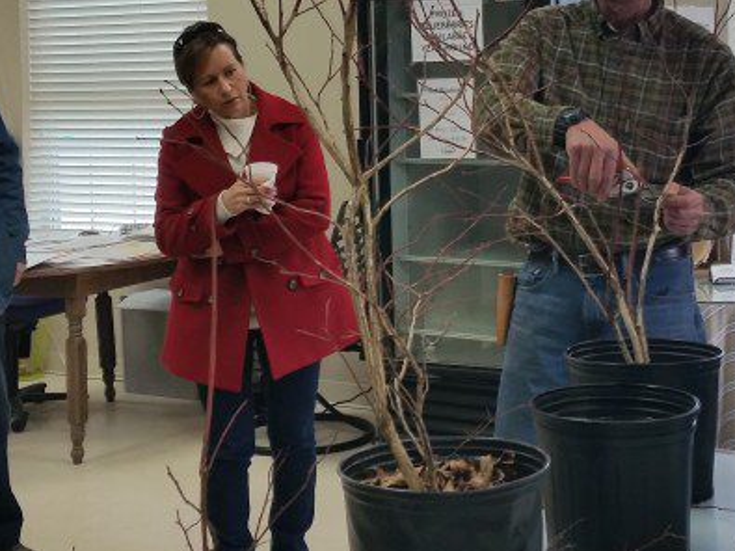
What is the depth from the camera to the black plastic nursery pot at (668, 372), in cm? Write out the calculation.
Opposite edges: (695, 342), (695, 505)
Actual size parallel to the image plane: about 18.5 cm
Size in the image = 505 - 342 = 163 px
Focal length: about 1330 px
Depth = focal length * actual size / size in the image = 1330 * 18.5 / 163 = 151.0 cm
